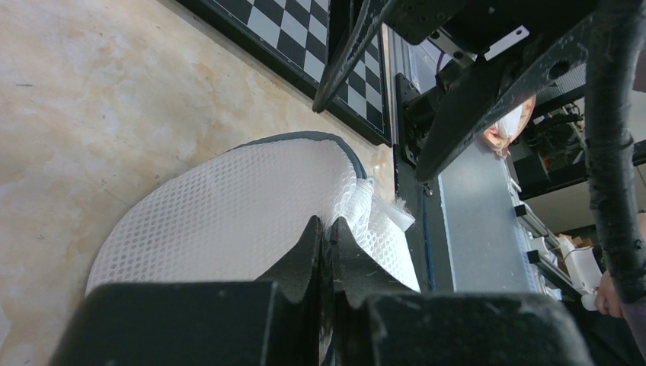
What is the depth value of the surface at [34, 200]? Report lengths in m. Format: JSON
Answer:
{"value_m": 0.170}
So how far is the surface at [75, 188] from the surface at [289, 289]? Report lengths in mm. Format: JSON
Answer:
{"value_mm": 176}
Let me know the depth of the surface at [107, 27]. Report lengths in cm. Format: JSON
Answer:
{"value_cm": 23.4}
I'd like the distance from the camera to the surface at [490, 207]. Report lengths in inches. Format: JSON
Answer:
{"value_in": 27.9}
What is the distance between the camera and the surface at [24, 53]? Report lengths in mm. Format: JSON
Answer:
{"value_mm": 192}
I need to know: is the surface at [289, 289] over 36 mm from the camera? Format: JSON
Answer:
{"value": true}
